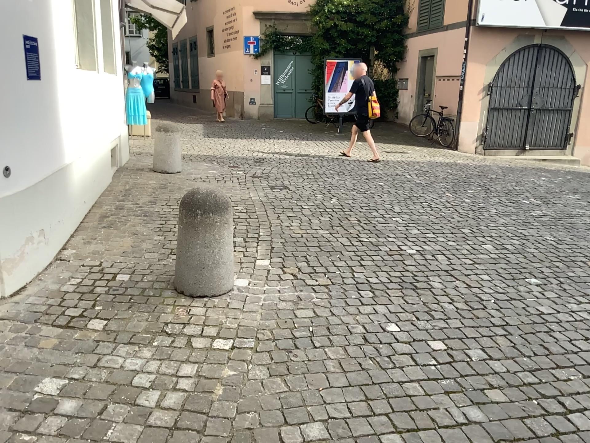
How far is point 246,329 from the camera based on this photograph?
109 inches

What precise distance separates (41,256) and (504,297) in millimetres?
3181

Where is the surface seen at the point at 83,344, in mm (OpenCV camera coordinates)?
(-1068, 629, 2529)

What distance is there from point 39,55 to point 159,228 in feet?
5.55

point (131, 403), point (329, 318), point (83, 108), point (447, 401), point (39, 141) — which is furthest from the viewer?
point (83, 108)

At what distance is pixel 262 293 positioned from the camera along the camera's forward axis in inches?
128

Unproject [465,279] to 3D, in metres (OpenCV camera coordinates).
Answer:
(1.33, 0.44, 3.72)

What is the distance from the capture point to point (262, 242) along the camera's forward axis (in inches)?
167

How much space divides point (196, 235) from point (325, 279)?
1.03 m

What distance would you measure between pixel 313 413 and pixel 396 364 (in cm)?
61

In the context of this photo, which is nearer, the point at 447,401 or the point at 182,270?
the point at 447,401

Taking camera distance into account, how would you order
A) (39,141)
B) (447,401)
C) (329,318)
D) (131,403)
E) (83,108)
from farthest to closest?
(83,108) → (39,141) → (329,318) → (447,401) → (131,403)

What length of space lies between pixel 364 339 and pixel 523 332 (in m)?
1.01

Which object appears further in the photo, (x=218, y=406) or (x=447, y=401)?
(x=447, y=401)

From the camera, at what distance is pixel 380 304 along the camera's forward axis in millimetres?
3186

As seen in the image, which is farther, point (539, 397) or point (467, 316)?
point (467, 316)

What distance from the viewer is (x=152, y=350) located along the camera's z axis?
2.51 metres

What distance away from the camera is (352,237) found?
451cm

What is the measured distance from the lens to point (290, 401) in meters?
2.18

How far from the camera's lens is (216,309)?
2.98 m

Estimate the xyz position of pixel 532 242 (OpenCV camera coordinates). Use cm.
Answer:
(237, 20, 480)

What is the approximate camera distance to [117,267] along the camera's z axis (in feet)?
11.4

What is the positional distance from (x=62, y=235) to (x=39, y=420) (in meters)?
1.99
